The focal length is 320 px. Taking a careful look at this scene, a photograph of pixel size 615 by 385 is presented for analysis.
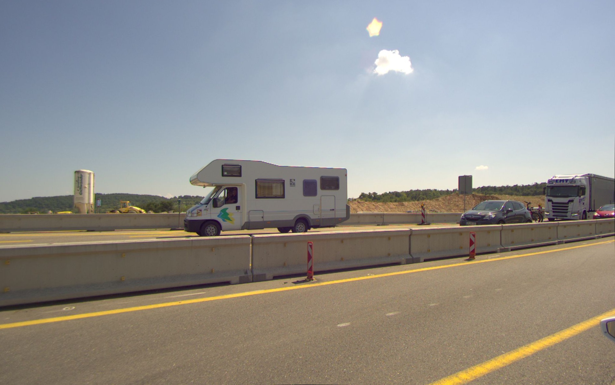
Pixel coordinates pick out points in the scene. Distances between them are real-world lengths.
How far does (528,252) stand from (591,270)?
217cm

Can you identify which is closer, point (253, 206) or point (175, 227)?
point (253, 206)

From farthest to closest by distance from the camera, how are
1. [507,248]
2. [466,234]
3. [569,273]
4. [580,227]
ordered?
[580,227]
[507,248]
[466,234]
[569,273]

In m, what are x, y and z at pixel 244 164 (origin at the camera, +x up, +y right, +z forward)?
(1.15, -2.54, 12.22)

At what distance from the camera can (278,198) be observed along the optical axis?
505 inches

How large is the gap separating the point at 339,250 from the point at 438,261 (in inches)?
106

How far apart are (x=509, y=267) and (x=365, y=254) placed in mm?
3191

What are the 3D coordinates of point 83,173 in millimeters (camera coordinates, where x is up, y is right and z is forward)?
(3328, -36189, 50329)

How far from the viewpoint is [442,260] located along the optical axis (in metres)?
7.84

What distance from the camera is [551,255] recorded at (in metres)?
8.69

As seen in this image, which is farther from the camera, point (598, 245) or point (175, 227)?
point (175, 227)

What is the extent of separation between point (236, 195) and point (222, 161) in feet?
7.14

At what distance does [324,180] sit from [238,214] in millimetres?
4003

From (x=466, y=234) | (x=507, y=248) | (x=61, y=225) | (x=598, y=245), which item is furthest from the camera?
(x=61, y=225)

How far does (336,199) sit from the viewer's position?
1411cm

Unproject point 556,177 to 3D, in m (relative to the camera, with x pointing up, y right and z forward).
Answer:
(1.41, 21.64, 27.69)

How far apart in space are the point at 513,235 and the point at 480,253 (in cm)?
246

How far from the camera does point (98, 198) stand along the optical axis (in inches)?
611

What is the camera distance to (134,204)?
5459 centimetres

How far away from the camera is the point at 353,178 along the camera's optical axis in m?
14.5

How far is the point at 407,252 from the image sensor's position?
7.67 metres

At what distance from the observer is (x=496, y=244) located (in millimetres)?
9601

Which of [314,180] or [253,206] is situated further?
[314,180]
